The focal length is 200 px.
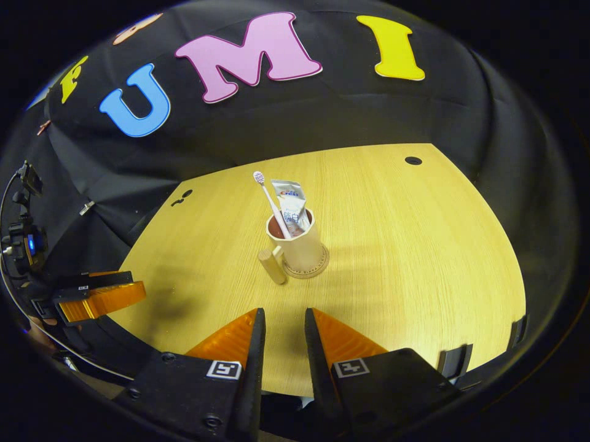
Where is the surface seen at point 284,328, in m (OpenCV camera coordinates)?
(-0.013, 0.192, 0.271)

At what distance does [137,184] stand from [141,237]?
0.30 meters

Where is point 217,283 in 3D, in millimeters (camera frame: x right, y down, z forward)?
(-161, 151, 373)

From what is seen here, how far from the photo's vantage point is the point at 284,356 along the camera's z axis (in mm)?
232

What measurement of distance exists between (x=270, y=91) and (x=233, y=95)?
4.44 inches

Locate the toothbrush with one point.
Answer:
[271, 199]

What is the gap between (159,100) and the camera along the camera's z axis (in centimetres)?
41.9

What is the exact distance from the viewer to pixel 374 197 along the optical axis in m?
0.43

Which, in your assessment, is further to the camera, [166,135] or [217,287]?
[166,135]

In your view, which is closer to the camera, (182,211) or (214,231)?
(214,231)

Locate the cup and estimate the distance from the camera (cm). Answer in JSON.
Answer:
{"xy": [302, 245], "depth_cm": 28.2}

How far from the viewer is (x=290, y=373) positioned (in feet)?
0.68

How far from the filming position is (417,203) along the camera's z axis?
37.6 cm

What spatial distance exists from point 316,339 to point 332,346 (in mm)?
12

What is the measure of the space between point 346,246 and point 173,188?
2.776ft

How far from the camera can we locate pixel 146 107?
427 millimetres

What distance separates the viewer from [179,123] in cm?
53.2

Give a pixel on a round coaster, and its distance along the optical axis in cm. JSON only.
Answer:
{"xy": [311, 272], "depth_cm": 33.2}

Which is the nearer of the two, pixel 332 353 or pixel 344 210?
pixel 332 353

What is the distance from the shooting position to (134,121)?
46.2cm
